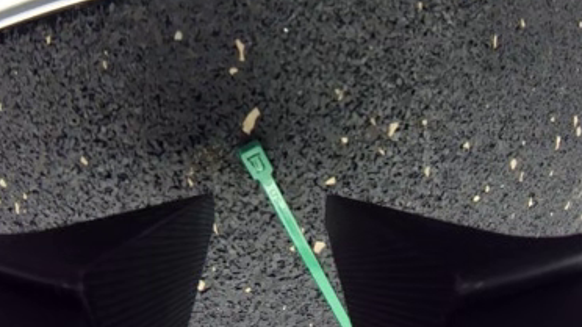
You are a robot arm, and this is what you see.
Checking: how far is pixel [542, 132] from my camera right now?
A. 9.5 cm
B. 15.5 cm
B
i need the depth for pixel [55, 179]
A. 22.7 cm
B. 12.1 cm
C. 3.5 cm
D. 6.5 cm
B
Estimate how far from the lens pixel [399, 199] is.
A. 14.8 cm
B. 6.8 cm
A
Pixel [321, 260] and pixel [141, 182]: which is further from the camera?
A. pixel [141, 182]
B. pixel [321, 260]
B
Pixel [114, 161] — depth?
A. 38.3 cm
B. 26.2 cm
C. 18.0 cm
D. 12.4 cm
D
